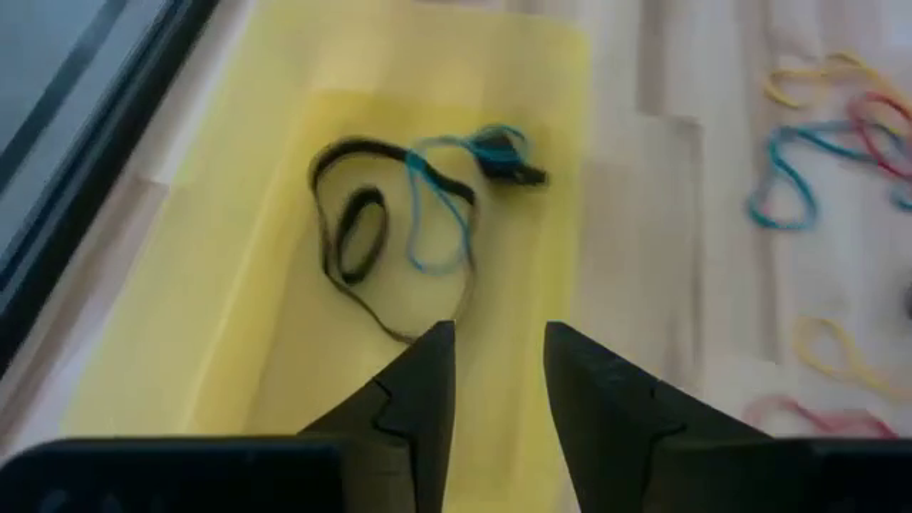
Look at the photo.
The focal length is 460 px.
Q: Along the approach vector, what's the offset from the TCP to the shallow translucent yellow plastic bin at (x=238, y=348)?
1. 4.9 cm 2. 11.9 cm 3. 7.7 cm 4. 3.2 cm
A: 2
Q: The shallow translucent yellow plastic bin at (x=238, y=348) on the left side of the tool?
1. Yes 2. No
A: 1
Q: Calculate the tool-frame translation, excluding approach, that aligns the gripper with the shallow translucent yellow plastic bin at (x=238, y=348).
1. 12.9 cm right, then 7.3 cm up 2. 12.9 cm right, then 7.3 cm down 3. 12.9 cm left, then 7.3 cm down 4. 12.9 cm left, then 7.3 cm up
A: 3
